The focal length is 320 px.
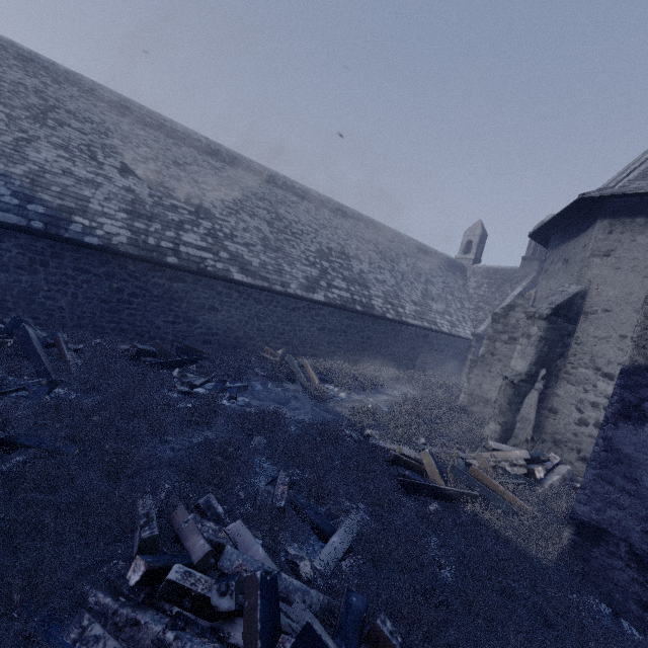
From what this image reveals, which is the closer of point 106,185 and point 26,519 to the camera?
point 26,519

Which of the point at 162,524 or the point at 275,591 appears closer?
the point at 275,591

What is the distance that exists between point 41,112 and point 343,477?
14.3 meters

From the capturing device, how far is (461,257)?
2927 cm

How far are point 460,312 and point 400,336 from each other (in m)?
7.24

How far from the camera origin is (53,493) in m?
3.30

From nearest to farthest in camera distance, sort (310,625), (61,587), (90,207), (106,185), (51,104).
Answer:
(310,625) < (61,587) < (90,207) < (106,185) < (51,104)

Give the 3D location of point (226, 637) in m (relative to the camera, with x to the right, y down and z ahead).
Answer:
(-0.73, 2.36, 2.44)

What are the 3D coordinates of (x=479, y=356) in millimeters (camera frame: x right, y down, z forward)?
(5932, 1256, 12367)

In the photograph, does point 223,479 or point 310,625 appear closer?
point 310,625

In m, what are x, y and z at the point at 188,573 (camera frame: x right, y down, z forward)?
(-1.12, 2.06, 2.68)

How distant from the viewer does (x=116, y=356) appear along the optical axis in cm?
799

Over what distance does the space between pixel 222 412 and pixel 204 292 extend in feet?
16.9

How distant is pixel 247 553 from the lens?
320 centimetres

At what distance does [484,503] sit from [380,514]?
218 centimetres

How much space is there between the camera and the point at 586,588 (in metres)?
4.26

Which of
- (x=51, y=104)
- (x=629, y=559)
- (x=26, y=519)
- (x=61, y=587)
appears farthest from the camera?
(x=51, y=104)

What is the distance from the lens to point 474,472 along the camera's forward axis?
243 inches

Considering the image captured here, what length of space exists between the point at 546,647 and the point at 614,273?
8.45 meters

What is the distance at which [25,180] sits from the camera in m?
8.73

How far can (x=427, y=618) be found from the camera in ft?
9.87

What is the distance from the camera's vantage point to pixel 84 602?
8.70ft

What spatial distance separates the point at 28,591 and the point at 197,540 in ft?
4.14
